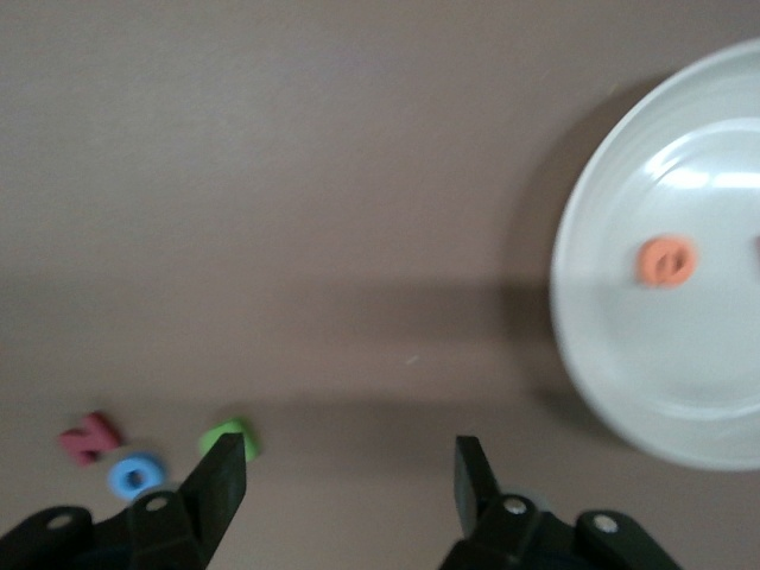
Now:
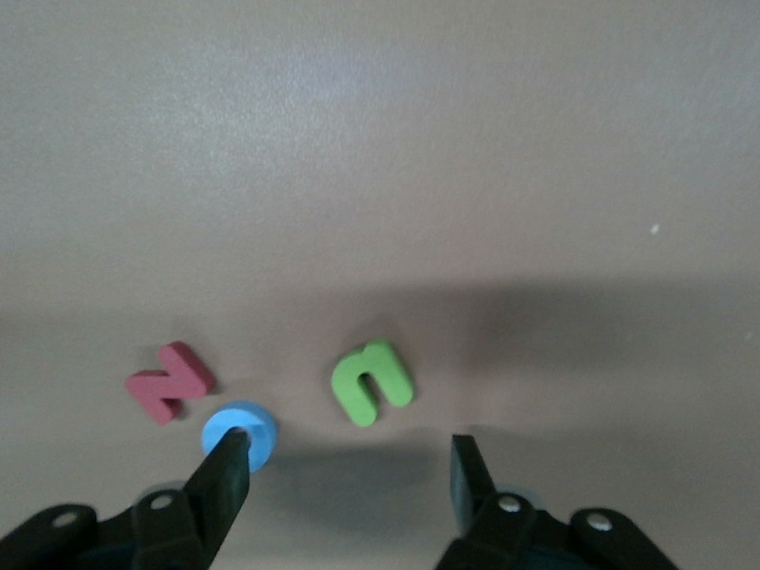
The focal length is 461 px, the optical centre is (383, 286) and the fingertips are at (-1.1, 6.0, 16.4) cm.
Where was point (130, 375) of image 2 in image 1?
[59, 434]
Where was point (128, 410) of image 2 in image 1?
[57, 456]
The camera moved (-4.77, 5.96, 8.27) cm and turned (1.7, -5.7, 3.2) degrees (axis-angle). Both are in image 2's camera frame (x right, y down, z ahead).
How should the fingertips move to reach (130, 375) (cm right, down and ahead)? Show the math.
Match in image 1: (59, 434)
Lens distortion: small
With the camera's turn undone = (59, 434) rotated by (-1.7, 5.7, -3.2) degrees = (129, 456)
Disparity in y = 456 - 375 = 81 px
Pixels from centre = 456 - 286 = 170 px
Depth = (focal length * move down - pixels from centre * move ahead) / disparity = (461 * 5.96 - 170 * 8.27) / 81 = (2747.56 - 1405.9) / 81 = 1341.66 / 81 = 16.6 cm
Right of the camera = (x - centre x) * depth / focal length = (130 - 383) * 16.6 / 461 = -9.1 cm
Down from the camera = (y - centre y) * depth / focal length = (375 - 286) * 16.6 / 461 = 3.2 cm
From the fingertips = (right, down, depth) - fingertips = (-9.1, 3.2, 16.6) - (-1.1, 6.0, 16.4) = (-8.0, -2.8, 0.2) cm
Is that point where the fingertips would close? no
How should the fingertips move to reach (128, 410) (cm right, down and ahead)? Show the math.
Match in image 1: (57, 456)
Lens distortion: small
With the camera's turn undone = (57, 456) rotated by (-1.7, 5.7, -3.2) degrees = (128, 477)
Disparity in y = 477 - 410 = 67 px
Pixels from centre = 477 - 286 = 191 px
Depth = (focal length * move down - pixels from centre * move ahead) / disparity = (461 * 5.96 - 191 * 8.27) / 67 = (2747.56 - 1579.57) / 67 = 1167.99 / 67 = 17.4 cm
Right of the camera = (x - centre x) * depth / focal length = (128 - 383) * 17.4 / 461 = -9.6 cm
Down from the camera = (y - centre y) * depth / focal length = (410 - 286) * 17.4 / 461 = 4.7 cm
From the fingertips = (right, down, depth) - fingertips = (-9.6, 4.7, 17.4) - (-1.1, 6.0, 16.4) = (-8.5, -1.3, 1.0) cm
Is that point where the fingertips would close? no
